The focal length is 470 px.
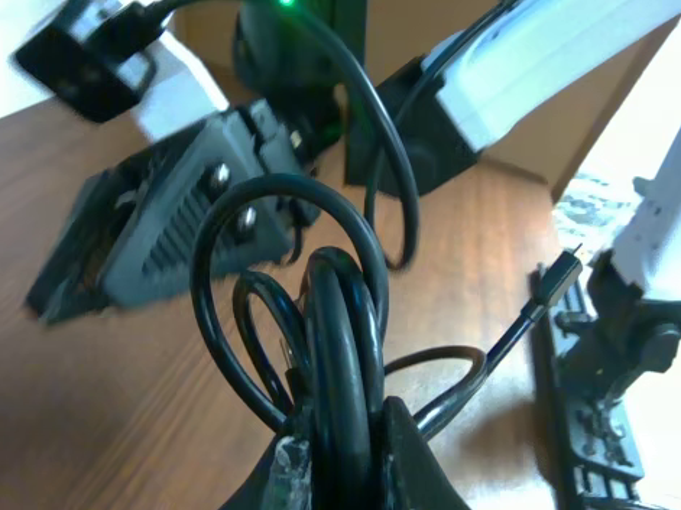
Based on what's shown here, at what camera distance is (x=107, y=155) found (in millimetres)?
629

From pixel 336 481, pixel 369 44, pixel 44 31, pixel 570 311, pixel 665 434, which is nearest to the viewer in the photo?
pixel 336 481

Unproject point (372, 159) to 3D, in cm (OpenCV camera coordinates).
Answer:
(1.9, -5.6, 27.7)

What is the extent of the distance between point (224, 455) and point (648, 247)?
0.365m

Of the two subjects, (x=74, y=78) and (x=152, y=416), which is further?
(x=152, y=416)

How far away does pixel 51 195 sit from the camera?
54.0 cm

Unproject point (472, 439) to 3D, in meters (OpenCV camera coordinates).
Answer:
(0.120, 0.168, 0.420)

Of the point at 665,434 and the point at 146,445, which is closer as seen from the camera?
the point at 146,445

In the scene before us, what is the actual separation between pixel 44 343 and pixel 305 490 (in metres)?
0.418

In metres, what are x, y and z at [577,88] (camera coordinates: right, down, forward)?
(0.415, -0.291, 0.798)

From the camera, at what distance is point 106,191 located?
0.229m

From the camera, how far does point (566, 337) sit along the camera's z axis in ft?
1.714

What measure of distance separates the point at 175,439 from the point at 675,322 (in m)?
0.413

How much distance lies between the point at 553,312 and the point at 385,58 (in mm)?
548

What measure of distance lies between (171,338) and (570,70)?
1.235ft

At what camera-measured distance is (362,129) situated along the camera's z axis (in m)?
0.276

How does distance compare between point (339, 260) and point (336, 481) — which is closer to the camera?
point (336, 481)

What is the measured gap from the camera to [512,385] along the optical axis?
481 mm

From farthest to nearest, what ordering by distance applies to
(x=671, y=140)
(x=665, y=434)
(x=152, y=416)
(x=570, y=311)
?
(x=665, y=434) → (x=570, y=311) → (x=152, y=416) → (x=671, y=140)

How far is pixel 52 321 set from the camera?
0.650ft

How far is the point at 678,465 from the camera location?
1.521 m

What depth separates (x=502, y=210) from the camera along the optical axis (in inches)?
30.36

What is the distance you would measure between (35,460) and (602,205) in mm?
2299
